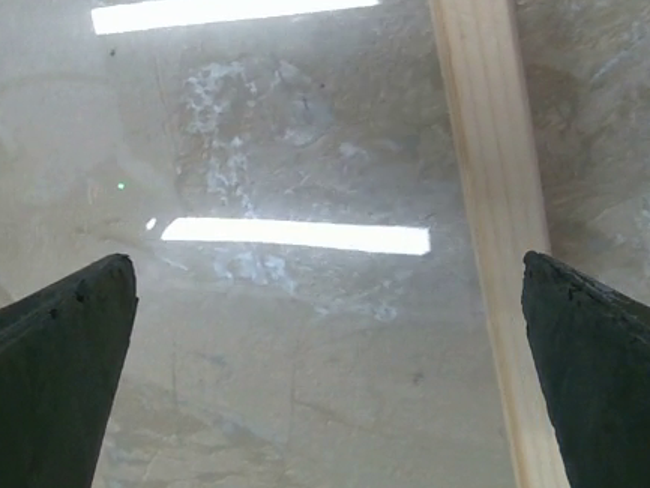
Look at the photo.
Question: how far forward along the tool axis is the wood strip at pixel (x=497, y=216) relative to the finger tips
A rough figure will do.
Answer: 0.03 m

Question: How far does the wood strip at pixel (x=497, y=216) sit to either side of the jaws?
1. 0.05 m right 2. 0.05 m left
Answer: 1.

